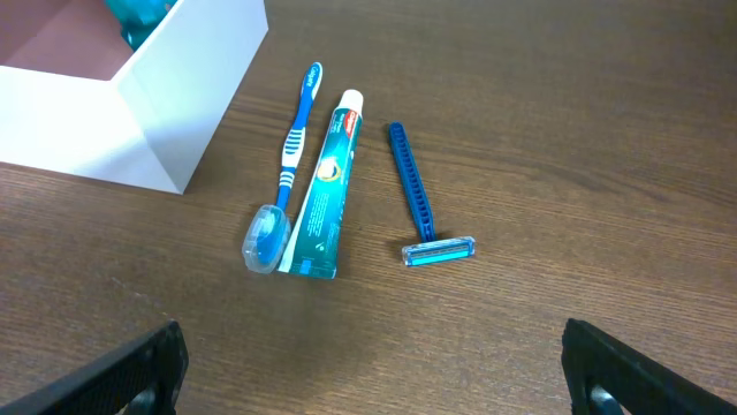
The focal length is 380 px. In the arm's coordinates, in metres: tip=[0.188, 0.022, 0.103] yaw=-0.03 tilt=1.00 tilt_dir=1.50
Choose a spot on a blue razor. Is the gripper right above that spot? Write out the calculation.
Blue razor: pixel (435, 251)
Where the gripper would land: (351, 394)
Error right in the picture ≈ 0.048 m
Error up in the picture ≈ 0.074 m
Picture right, in the arm's axes = (cos(yaw), sin(yaw)) = (cos(-0.03), sin(-0.03)) = (1.000, -0.030)
Picture up, in the arm's axes = (-sin(yaw), cos(yaw)) = (0.030, 1.000)
Move = error right · picture right + error up · picture up = 0.048 · (1.000, -0.030) + 0.074 · (0.030, 1.000) = (0.050, 0.073) m
New position = tip + move = (0.188, 0.022) + (0.050, 0.073) = (0.238, 0.095) m
Distance to move = √(0.050² + 0.073²) = 0.088 m
Lined up (within 0.02 m)? 0.088 ≥ 0.02, so no
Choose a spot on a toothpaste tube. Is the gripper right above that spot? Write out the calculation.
Toothpaste tube: pixel (311, 254)
Where the gripper would land: (351, 394)
Error right in the picture ≈ -0.025 m
Error up in the picture ≈ 0.073 m
Picture right, in the arm's axes = (cos(yaw), sin(yaw)) = (cos(-0.03), sin(-0.03)) = (1.000, -0.030)
Picture up, in the arm's axes = (-sin(yaw), cos(yaw)) = (0.030, 1.000)
Move = error right · picture right + error up · picture up = -0.025 · (1.000, -0.030) + 0.073 · (0.030, 1.000) = (-0.023, 0.074) m
New position = tip + move = (0.188, 0.022) + (-0.023, 0.074) = (0.165, 0.096) m
Distance to move = √((-0.023)² + 0.074²) = 0.077 m
Lined up (within 0.02 m)? 0.077 ≥ 0.02, so no
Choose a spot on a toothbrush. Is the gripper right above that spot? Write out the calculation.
Toothbrush: pixel (270, 229)
Where the gripper would land: (351, 394)
Error right in the picture ≈ -0.050 m
Error up in the picture ≈ 0.084 m
Picture right, in the arm's axes = (cos(yaw), sin(yaw)) = (cos(-0.03), sin(-0.03)) = (1.000, -0.030)
Picture up, in the arm's axes = (-sin(yaw), cos(yaw)) = (0.030, 1.000)
Move = error right · picture right + error up · picture up = -0.050 · (1.000, -0.030) + 0.084 · (0.030, 1.000) = (-0.047, 0.086) m
New position = tip + move = (0.188, 0.022) + (-0.047, 0.086) = (0.141, 0.108) m
Distance to move = √((-0.047)² + 0.086²) = 0.098 m
Lined up (within 0.02 m)? 0.098 ≥ 0.02, so no
